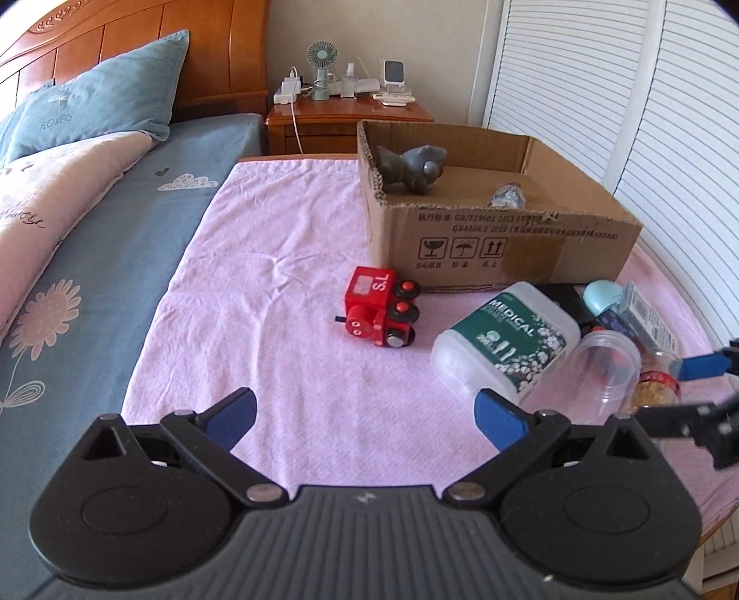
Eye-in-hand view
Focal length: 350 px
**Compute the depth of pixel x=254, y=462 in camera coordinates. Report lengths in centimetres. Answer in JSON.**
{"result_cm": 17.1}

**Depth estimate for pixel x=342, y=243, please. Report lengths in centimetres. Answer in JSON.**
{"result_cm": 31.1}

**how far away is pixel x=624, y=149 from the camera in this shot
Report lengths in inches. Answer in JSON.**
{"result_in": 20.3}

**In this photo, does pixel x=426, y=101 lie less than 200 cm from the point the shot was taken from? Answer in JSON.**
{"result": true}

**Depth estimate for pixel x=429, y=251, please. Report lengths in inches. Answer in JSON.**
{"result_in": 9.5}

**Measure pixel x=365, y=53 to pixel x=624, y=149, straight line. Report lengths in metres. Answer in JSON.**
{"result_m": 0.935}

